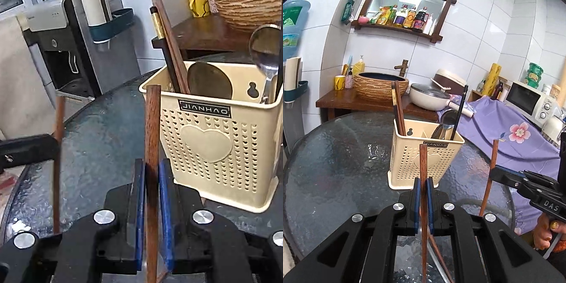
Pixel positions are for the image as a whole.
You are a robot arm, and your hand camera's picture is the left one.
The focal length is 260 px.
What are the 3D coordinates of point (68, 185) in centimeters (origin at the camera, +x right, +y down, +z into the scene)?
(-11.9, 7.4, 41.6)

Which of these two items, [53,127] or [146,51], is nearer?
[146,51]

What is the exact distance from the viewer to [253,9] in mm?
637

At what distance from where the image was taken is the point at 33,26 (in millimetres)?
969

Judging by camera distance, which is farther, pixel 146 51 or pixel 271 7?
pixel 146 51

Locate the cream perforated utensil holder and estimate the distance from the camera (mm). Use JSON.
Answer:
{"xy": [217, 148], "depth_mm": 250}

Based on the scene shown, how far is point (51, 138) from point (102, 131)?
330 mm

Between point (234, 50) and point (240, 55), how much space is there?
0.125m

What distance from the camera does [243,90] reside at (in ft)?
0.862

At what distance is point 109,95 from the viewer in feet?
2.084

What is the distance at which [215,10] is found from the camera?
1002mm

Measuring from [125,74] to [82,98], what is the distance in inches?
8.43

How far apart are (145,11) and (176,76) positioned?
0.774 m

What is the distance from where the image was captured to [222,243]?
7.3 centimetres

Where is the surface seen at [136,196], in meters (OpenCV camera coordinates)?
(-0.002, 0.020, 0.095)

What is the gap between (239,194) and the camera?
28.2 centimetres

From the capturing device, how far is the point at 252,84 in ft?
0.824

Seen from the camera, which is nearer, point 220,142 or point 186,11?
point 220,142
